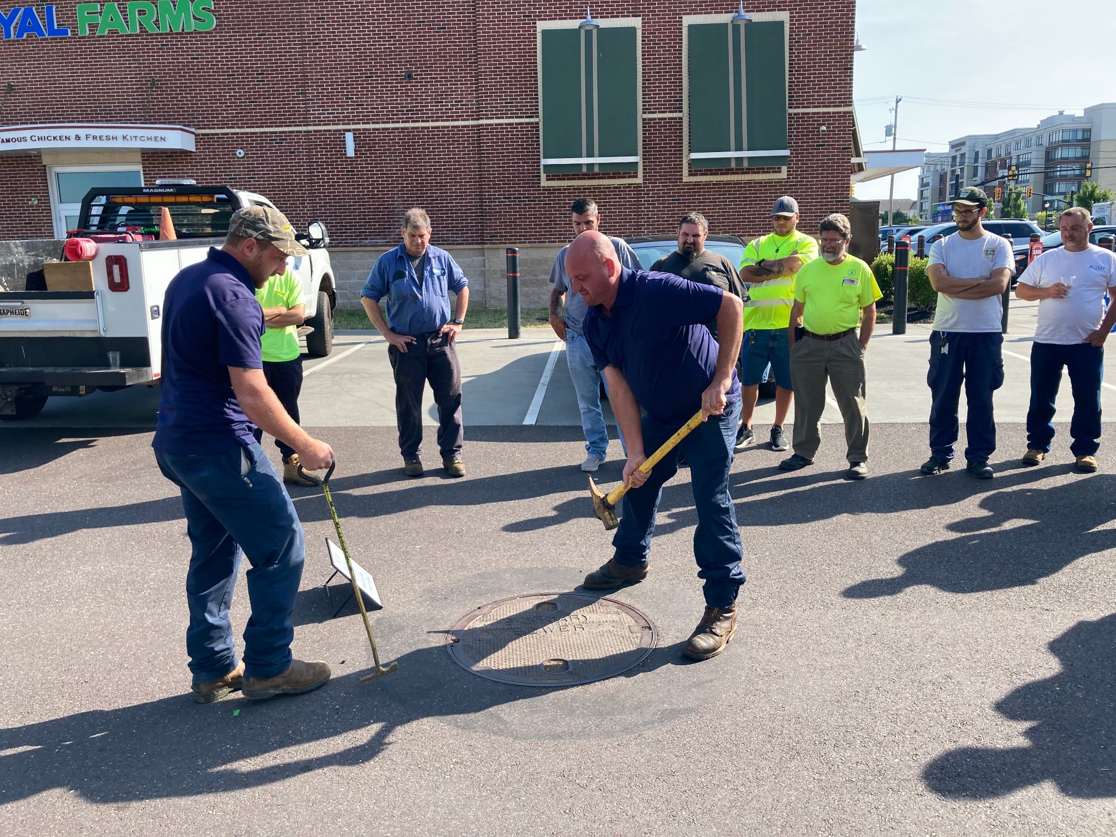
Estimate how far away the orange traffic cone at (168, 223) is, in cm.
875.8
